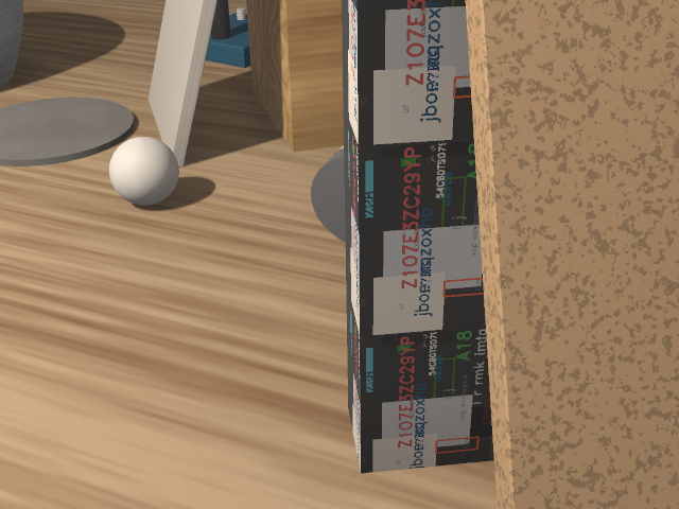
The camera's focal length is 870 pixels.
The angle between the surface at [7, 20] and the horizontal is 78 deg.
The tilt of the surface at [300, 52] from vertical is 0 deg.
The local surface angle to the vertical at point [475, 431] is 0 deg.
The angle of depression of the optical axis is 30 deg.
